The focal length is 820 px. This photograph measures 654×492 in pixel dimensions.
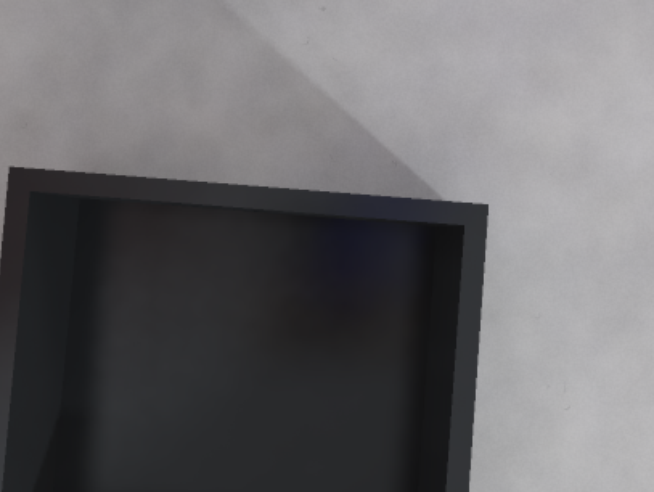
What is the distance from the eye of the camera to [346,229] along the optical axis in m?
0.292

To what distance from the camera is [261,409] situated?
0.292m

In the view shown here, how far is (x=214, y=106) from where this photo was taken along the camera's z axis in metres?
0.293

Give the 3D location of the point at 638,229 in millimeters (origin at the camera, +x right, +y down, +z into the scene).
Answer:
(112, -6, 297)

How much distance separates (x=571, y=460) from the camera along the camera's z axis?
29.8 cm

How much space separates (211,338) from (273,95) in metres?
0.089

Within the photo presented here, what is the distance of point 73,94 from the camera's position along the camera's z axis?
29.1 cm

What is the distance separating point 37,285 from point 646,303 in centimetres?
20.8

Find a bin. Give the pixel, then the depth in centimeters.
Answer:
(228, 383), 29.2 centimeters

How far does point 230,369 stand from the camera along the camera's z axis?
0.292 meters

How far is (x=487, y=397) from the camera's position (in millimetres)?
297

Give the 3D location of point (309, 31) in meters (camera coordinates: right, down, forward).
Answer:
(-0.006, -0.077, 0.293)

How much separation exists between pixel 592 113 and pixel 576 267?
0.183 ft

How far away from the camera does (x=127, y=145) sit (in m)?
0.292

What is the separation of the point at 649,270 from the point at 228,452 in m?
0.163
